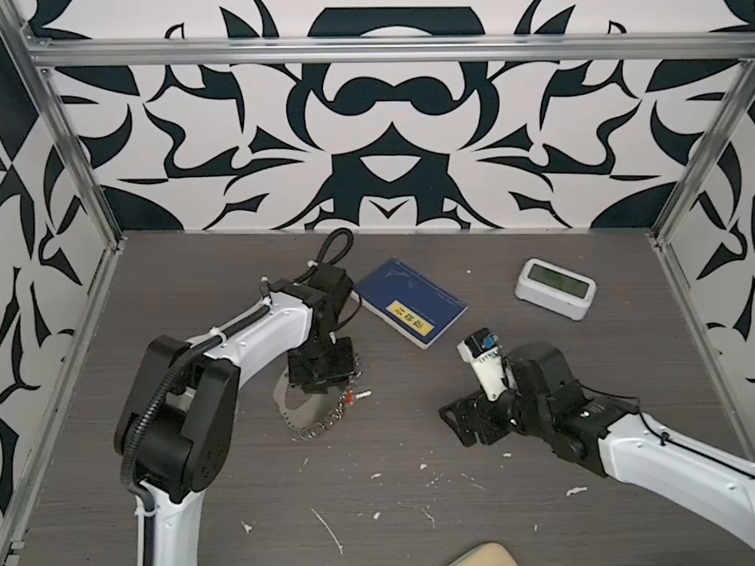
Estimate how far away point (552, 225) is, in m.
1.265
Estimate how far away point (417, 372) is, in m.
1.043
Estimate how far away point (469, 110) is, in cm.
105.9
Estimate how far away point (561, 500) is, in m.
0.880
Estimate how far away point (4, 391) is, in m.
0.917
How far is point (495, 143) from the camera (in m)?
1.109
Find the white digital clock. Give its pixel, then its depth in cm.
(570, 294), 107.0 cm
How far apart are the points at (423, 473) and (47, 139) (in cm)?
87.5
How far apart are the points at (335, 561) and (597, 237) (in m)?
0.854
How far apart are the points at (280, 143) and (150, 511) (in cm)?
74.1
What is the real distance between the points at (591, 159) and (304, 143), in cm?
56.1
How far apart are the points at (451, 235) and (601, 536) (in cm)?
64.7
